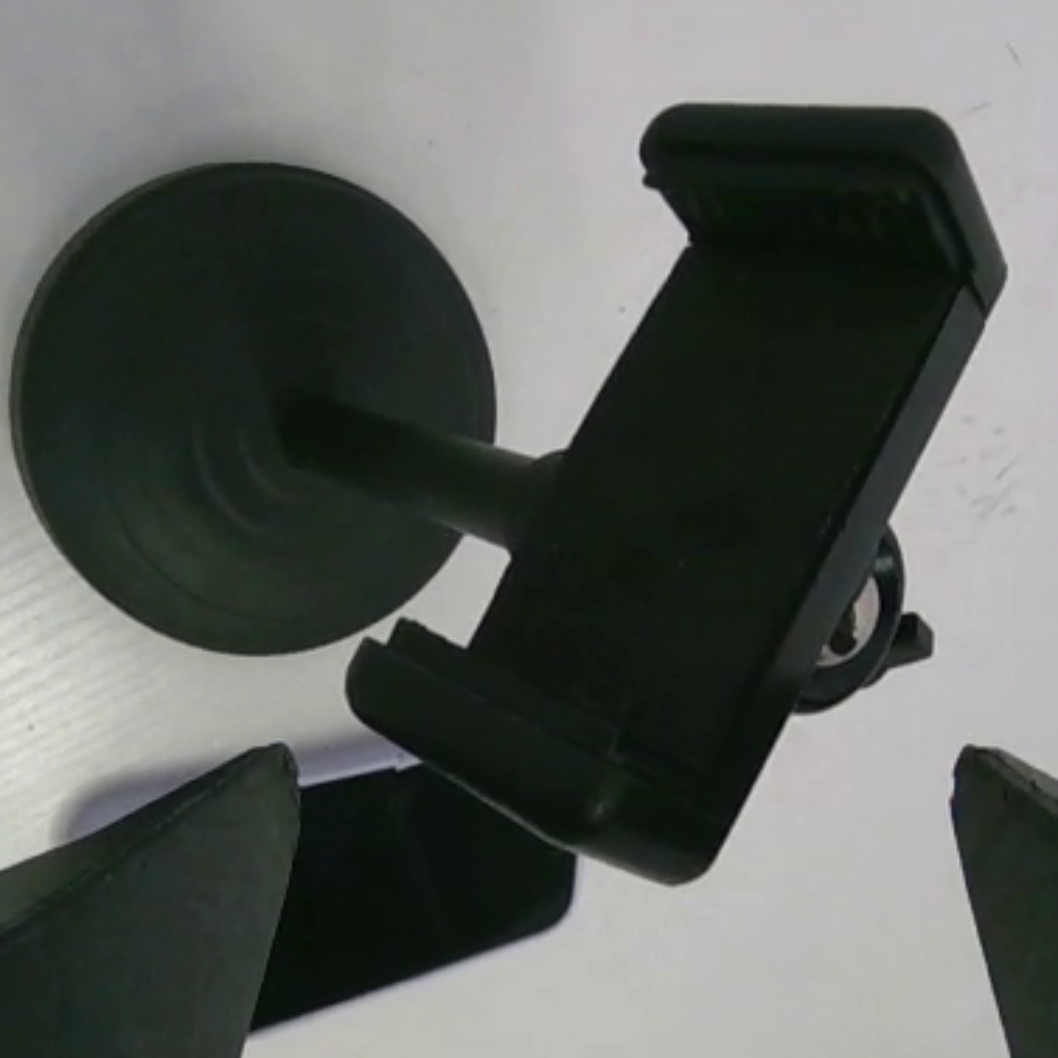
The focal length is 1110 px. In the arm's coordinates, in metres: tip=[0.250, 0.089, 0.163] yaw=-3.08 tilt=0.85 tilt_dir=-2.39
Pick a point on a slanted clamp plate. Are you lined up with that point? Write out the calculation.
Slanted clamp plate: at (747, 470)
Going straight down, the gripper lands at: (213, 534)
Error right in the picture ≈ -0.007 m (as if seen from straight overhead; perspective puts the point's pixel right of the landing spot)
Error up in the picture ≈ 0.048 m
Picture right, in the arm's axes = (cos(yaw), sin(yaw)) = (cos(-3.08), sin(-3.08)) = (-0.998, -0.062)
Picture up, in the arm's axes = (-sin(yaw), cos(yaw)) = (0.062, -0.998)
Move = error right * picture right + error up * picture up = -0.007 * (-0.998, -0.062) + 0.048 * (0.062, -0.998) = (0.010, -0.047) m
Target = tip + move = (0.250, 0.089) + (0.010, -0.047) = (0.260, 0.042) m
Distance to move = sqrt(0.010^2 + (-0.047)^2) = 0.048 m
Lined up (within 0.02 m)? 0.048 >= 0.02, so no
